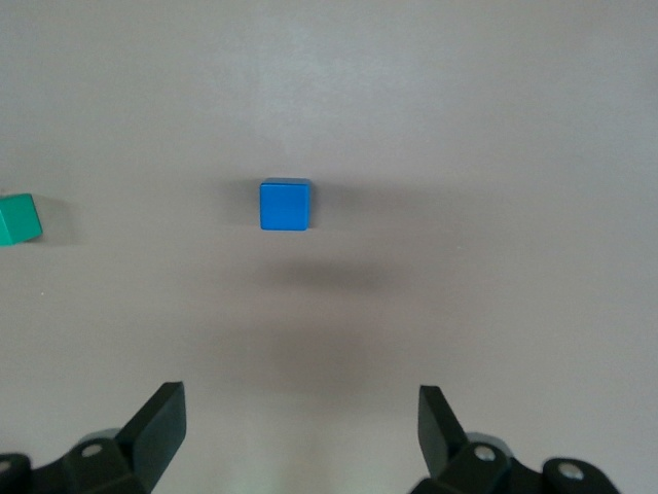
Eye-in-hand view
Query: How far into the scene is the spot at pixel column 319, row 246, counting from the camera? A rough figure will do. Reply in plain English.
Result: Depth: 477 mm.
Query: Need to know if the spot at pixel column 504, row 293 is further from the camera than the spot at pixel column 154, row 396. (yes/no)
Result: yes
Query: Where along the depth axis is the spot at pixel column 527, row 97, counting from the camera? A rough figure will do. Reply in plain English.
Result: 430 mm or so.
Query: Estimate the real-world distance between the green cube seen at column 19, row 220 and the blue block seen at column 285, row 205. A rough figure will do. Reply in plain English.
Result: Roughly 297 mm in a straight line.
